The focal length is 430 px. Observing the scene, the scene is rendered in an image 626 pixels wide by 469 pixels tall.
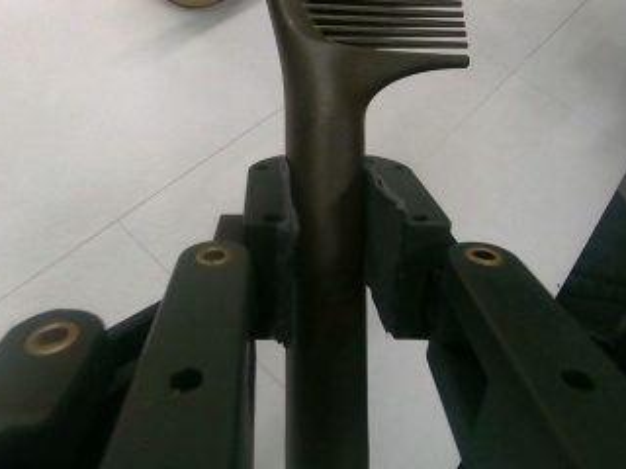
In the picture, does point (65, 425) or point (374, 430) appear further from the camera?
point (374, 430)

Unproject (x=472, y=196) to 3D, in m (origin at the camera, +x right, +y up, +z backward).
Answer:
(0.101, 0.024, -0.272)

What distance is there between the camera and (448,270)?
78 millimetres

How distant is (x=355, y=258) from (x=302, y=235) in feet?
0.046

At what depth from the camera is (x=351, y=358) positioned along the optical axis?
10.0 cm

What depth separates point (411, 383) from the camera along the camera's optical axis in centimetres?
20.6

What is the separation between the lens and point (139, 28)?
11.57 inches

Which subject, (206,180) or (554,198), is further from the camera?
(554,198)

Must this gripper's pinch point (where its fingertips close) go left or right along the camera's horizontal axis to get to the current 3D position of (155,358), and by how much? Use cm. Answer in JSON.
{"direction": "left", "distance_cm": 2.1}

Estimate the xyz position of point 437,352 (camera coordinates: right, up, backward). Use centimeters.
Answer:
(2.4, -2.3, -8.3)

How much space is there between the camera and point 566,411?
0.160ft

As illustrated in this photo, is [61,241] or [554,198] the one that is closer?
[61,241]

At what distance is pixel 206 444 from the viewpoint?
0.145 ft

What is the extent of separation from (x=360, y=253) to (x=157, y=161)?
0.585ft

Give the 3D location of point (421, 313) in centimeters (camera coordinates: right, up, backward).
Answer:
(2.2, -1.7, -8.9)

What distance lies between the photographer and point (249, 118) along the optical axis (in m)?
0.272

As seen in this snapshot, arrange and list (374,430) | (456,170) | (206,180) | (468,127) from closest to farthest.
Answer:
1. (374,430)
2. (206,180)
3. (456,170)
4. (468,127)

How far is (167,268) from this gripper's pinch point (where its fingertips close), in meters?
0.130

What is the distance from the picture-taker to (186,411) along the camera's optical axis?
0.157 ft

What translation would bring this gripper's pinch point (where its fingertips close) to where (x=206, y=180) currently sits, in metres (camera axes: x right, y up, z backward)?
(-0.062, 0.026, -0.135)

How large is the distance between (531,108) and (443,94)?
0.071 metres

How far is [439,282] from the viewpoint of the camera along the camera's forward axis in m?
0.084

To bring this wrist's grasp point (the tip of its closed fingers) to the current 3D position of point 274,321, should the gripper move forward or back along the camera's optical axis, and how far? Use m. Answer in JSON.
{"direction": "back", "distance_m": 0.022}

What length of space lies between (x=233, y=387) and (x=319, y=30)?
0.084 meters

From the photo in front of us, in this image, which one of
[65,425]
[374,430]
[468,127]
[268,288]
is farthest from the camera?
[468,127]

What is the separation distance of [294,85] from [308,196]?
0.088ft

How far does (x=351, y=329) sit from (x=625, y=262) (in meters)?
0.256
